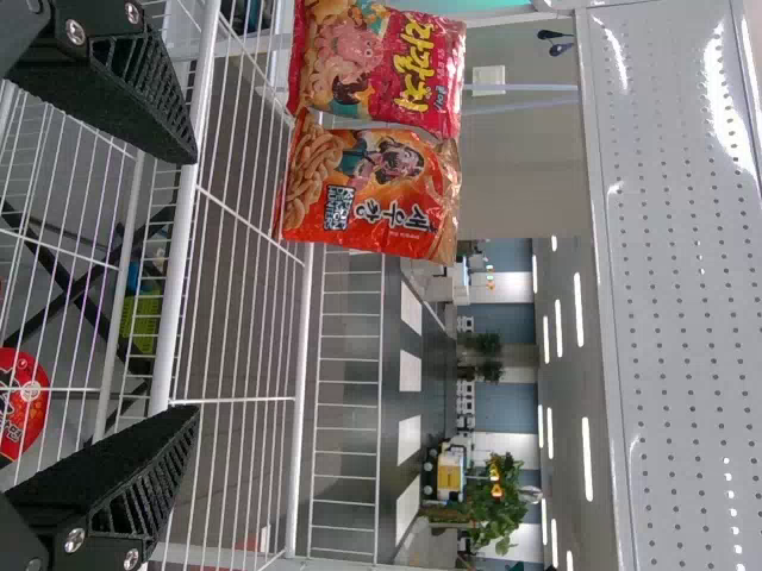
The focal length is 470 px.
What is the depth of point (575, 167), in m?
1.612
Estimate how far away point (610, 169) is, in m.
0.543
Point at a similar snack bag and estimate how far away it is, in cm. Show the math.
Location: (369, 60)
Edges: (292, 50), (462, 79)
Size in the image = √((462 - 292)² + (79 - 50)²) = 172 px
Real size ≈ 21.4 cm
Distance = focal length × real size / size in the image = 470 × 21.4 / 172 = 58.5 cm
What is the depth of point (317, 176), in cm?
52.6
